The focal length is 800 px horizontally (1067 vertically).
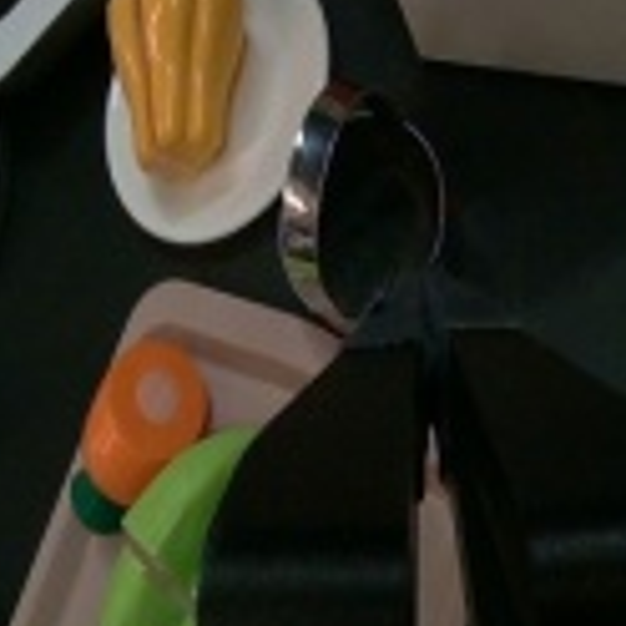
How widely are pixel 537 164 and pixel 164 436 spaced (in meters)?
0.14

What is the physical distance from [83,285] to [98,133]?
53 mm

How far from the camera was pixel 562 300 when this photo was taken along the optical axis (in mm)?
247

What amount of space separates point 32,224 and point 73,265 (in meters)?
0.03

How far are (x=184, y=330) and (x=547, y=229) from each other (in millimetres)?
132

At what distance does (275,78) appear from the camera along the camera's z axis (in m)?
0.31

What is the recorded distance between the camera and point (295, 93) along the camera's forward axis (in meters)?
0.30

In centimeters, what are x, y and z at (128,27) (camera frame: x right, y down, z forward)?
(-6.8, -7.9, 29.4)

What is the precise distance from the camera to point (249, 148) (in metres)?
0.30

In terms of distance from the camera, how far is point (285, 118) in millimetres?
300

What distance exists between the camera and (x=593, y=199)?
25.0 cm

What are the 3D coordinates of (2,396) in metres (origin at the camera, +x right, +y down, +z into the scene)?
(-0.124, 0.024, 0.334)

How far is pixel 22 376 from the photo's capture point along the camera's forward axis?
0.33m

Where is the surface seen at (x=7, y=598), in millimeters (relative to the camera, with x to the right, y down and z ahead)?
(-112, 79, 311)

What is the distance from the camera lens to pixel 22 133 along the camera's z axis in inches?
14.47

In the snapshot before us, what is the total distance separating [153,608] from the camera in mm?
251
